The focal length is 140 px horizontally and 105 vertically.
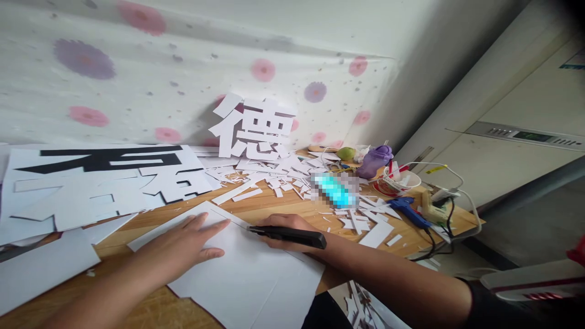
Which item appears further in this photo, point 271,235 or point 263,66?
point 263,66

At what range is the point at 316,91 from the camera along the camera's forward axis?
0.553 m

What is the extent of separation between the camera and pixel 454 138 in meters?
0.630

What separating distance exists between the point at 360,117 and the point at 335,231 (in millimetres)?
683

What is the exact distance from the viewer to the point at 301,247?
0.240 metres

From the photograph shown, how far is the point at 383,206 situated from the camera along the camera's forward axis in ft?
1.351

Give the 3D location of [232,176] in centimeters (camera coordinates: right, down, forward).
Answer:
(-19.3, 5.8, 45.9)

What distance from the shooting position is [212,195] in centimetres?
37.5

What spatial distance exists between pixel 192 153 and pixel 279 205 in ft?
1.247

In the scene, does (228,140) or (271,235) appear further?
(228,140)

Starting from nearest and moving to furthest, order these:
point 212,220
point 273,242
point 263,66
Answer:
point 273,242, point 212,220, point 263,66

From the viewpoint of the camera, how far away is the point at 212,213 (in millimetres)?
320

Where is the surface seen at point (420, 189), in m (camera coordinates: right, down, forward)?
(0.497, 0.138, 0.555)

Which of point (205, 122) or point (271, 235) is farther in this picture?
point (205, 122)

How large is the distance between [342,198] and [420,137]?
2.471 feet

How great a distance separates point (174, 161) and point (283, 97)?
0.467m

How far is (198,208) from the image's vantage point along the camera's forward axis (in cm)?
33.3

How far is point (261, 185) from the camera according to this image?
1.438 feet

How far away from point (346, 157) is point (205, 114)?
0.603 metres

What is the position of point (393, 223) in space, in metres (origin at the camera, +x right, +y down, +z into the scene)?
(0.260, 0.208, 0.370)

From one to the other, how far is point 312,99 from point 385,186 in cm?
50.2

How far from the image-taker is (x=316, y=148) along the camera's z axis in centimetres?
70.3

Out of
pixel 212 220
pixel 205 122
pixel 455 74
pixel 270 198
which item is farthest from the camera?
pixel 455 74
